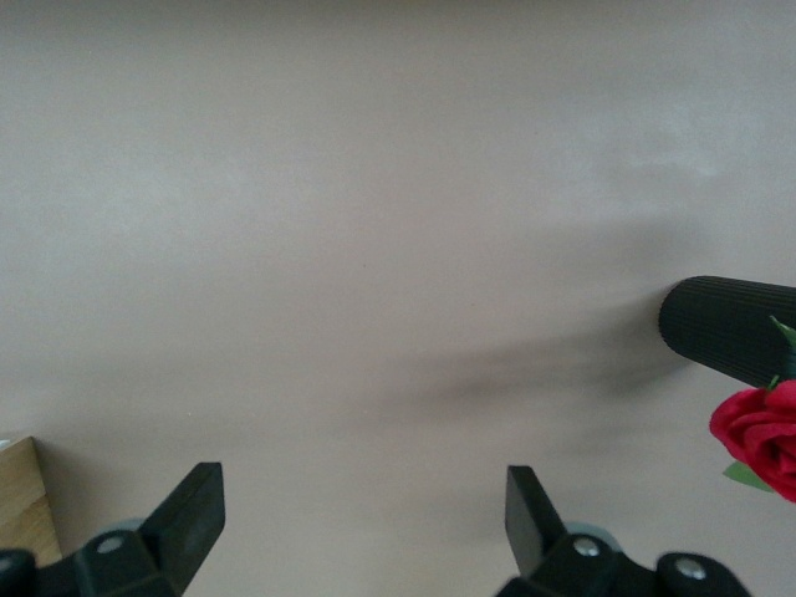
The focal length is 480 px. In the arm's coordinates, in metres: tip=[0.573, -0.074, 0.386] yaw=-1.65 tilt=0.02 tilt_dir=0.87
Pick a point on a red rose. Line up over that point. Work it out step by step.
Red rose: pixel (761, 424)
Going straight down, the gripper lands at: (394, 316)
Error right in the picture ≈ 0.176 m
Error up in the picture ≈ -0.005 m
Picture right, in the arm's axes = (cos(yaw), sin(yaw)) = (cos(-1.65), sin(-1.65)) = (-0.079, -0.997)
Picture up, in the arm's axes = (-sin(yaw), cos(yaw)) = (0.997, -0.079)
Move = error right × picture right + error up × picture up = 0.176 × (-0.079, -0.997) + (-0.005) × (0.997, -0.079) = (-0.019, -0.175) m
New position = tip + move = (0.573, -0.074) + (-0.019, -0.175) = (0.554, -0.249) m
Distance to move = √((-0.019)² + (-0.175)²) = 0.176 m
Lined up before the move (within 0.02 m)? 0.176 ≥ 0.02, so no
